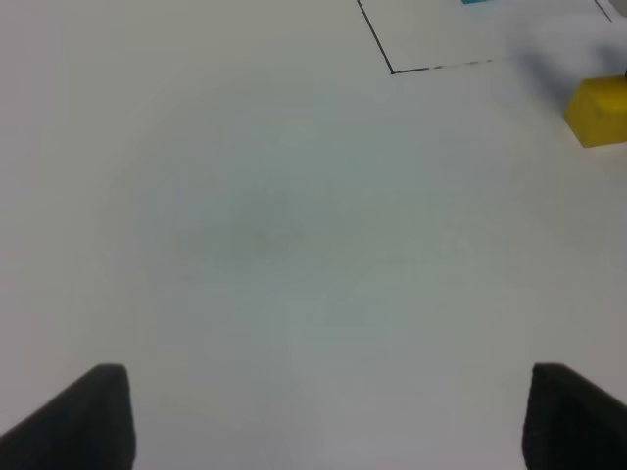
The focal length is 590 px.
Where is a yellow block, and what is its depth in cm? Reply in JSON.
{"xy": [598, 110], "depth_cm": 43.9}
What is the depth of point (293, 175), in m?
0.433
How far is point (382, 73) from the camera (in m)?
0.497
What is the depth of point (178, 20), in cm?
54.4
